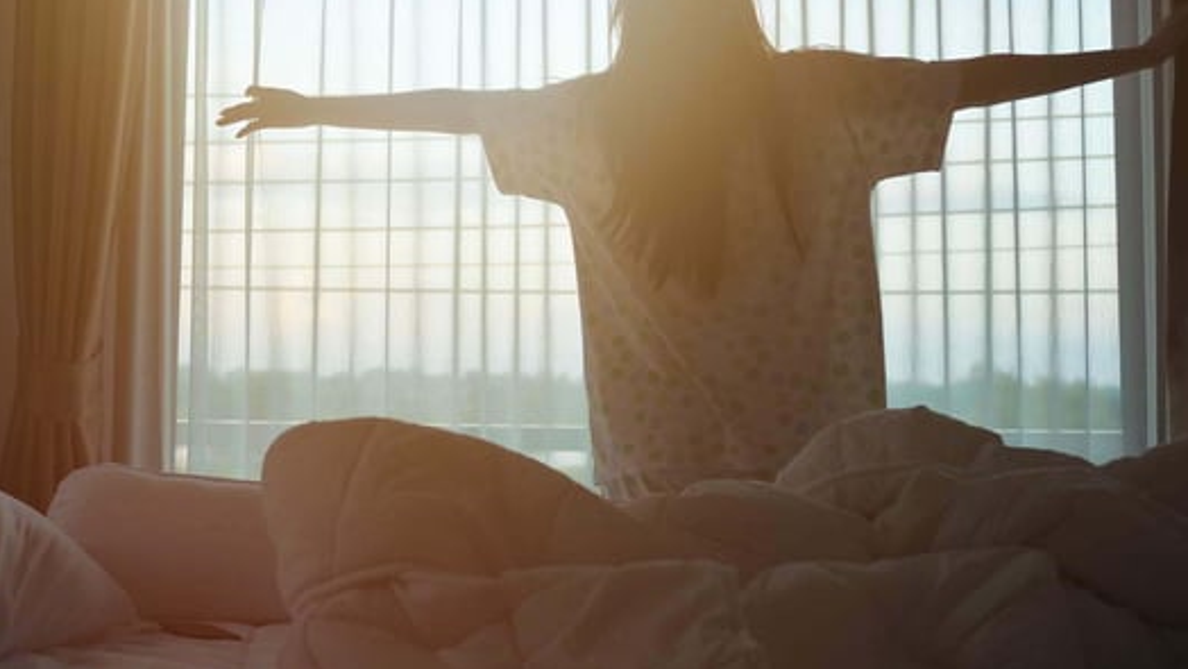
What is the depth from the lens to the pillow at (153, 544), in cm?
190.0
